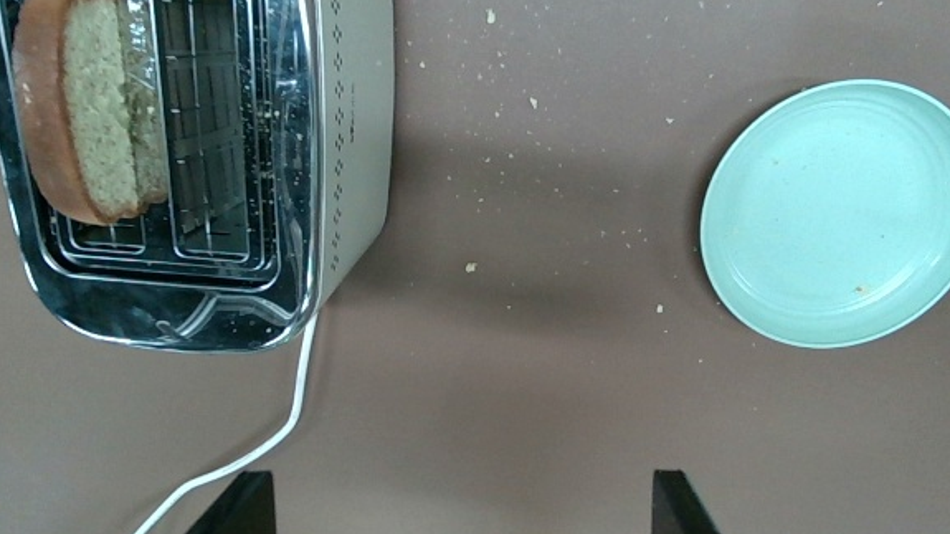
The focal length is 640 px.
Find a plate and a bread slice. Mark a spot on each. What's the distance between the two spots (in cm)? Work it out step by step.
Plate: pixel (843, 209), depth ≈ 46.7 cm
Bread slice: pixel (68, 53), depth ≈ 24.4 cm
Gap across the image ≈ 41.9 cm
Depth gap = 46.7 − 24.4 = 22.3 cm
Straight-line distance = √(gap across the image² + depth gap²) = √(41.9² + 22.3²) = 47.5 cm
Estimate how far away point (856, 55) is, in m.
0.438
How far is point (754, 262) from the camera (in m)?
0.481
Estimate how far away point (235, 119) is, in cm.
34.9
